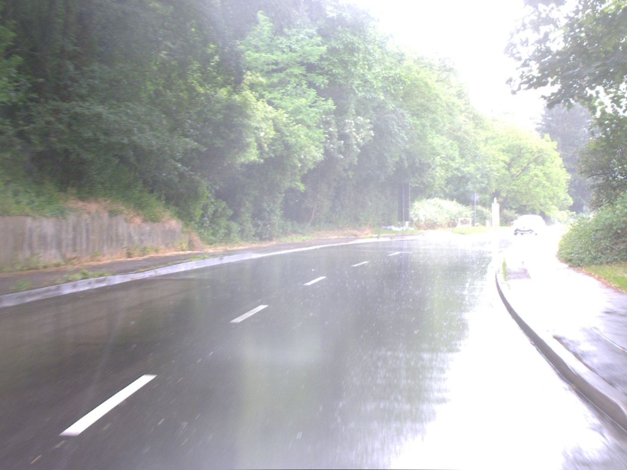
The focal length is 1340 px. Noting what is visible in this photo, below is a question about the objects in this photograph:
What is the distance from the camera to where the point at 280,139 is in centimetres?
5072

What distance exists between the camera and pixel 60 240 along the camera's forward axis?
95.3ft

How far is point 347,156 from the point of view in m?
60.5

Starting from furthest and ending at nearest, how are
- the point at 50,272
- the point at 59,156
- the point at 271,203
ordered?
the point at 271,203 → the point at 59,156 → the point at 50,272

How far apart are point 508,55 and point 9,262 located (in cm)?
1256

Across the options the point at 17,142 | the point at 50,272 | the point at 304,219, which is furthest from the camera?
the point at 304,219

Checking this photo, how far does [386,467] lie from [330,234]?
5421 centimetres

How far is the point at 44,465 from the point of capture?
7.91 metres

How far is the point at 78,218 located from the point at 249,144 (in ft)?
45.6

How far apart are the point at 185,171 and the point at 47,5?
7.82 metres

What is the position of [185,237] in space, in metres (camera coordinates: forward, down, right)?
(39.86, 0.07, -3.78)

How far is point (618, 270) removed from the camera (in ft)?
86.9

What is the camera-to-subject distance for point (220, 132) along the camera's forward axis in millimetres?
41187

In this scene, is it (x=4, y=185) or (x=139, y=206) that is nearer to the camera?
(x=4, y=185)

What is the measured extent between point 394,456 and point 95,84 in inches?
957

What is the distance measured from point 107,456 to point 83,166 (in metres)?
25.7

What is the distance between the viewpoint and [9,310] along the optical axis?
61.9 feet

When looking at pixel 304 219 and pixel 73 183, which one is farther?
pixel 304 219

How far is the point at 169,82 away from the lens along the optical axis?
41.0 m

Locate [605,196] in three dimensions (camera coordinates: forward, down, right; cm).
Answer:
(3577, -101, 780)

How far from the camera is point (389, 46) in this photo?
208 ft

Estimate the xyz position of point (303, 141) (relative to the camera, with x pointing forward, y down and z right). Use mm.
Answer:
(51395, -3550, -366)

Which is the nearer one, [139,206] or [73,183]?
[73,183]
